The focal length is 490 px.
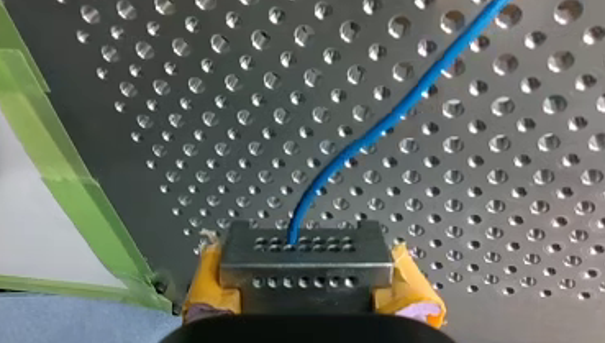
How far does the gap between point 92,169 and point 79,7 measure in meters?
0.113

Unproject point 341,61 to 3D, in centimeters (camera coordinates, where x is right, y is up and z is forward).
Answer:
(1.7, 4.9, 22.1)

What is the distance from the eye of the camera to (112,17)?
23.3 cm

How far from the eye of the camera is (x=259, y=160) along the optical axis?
0.894 ft

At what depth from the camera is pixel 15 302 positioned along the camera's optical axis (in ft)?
1.574

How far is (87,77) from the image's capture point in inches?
10.32

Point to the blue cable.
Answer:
[400, 110]

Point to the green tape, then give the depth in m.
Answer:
(36, 105), 0.284 m

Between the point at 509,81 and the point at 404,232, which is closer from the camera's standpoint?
the point at 509,81

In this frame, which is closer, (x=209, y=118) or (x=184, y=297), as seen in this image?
(x=209, y=118)

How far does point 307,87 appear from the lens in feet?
0.769

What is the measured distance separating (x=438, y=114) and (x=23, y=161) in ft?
0.868

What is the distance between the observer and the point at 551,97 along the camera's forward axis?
0.211 metres

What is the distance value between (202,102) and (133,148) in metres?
0.064

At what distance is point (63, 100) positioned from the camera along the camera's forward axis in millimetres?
278

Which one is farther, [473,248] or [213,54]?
[473,248]

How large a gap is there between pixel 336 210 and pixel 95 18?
15.9 centimetres

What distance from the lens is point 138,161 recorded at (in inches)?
11.73

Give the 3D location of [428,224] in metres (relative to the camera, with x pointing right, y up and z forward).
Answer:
(0.071, -0.029, 0.277)
